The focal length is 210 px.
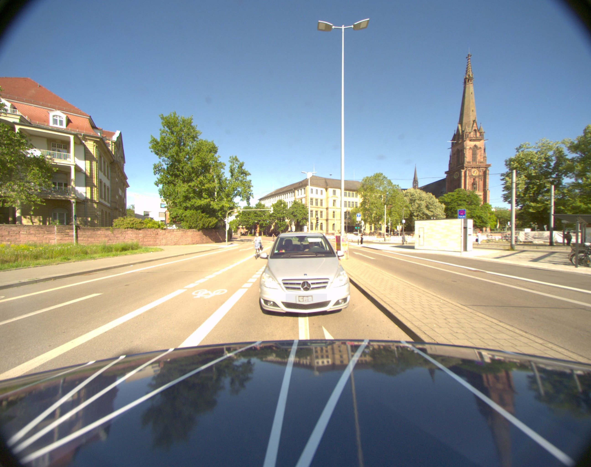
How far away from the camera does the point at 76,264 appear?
11395 mm

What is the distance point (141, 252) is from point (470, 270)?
21.7 metres

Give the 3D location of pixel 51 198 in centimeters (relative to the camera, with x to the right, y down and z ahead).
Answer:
(-3028, -462, 2560)

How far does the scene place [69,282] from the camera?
8045 millimetres

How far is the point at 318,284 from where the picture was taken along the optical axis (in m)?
3.59

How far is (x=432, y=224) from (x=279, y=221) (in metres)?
63.3

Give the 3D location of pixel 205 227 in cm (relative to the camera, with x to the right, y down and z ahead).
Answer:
(-1424, -128, 3227)

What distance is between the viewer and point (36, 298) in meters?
6.04

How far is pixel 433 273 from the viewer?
867 cm

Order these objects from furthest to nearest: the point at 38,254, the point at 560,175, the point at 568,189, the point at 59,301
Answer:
the point at 560,175 > the point at 568,189 > the point at 38,254 > the point at 59,301

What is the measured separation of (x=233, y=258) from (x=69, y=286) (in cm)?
850

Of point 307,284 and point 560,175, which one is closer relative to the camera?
point 307,284

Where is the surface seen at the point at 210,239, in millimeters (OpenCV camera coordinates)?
(-14147, 693, 33959)

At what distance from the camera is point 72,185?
2866cm

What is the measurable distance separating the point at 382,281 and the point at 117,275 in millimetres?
11185

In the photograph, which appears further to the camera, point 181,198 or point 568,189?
point 568,189

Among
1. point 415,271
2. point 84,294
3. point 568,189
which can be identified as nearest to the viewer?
point 84,294

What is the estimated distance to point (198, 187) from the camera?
3108 cm

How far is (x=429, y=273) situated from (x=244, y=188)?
31248 millimetres

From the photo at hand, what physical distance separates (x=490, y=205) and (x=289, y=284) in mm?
105789

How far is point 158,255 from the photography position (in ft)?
52.8

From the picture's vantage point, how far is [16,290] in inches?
272

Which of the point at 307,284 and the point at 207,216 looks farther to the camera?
the point at 207,216
